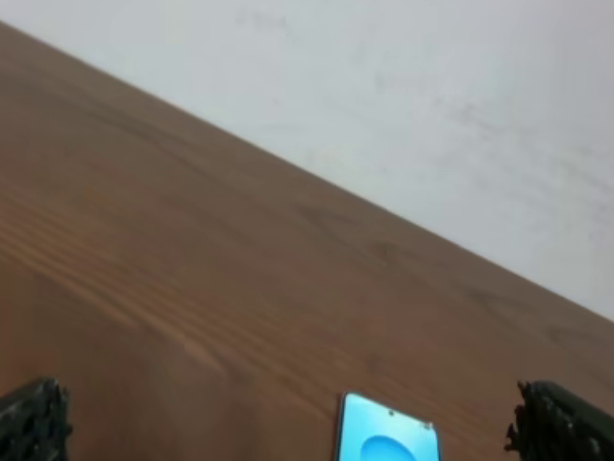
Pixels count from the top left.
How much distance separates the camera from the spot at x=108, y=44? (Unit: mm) 589 mm, roughly.
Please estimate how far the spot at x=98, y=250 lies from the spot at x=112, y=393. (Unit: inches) Around 4.7 in, point to point.
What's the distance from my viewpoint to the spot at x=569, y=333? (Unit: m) Maybe 0.561 m.
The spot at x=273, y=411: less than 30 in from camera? Yes
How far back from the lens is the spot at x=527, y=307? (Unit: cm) Estimated at 57.2 cm.
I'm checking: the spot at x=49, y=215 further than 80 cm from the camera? No
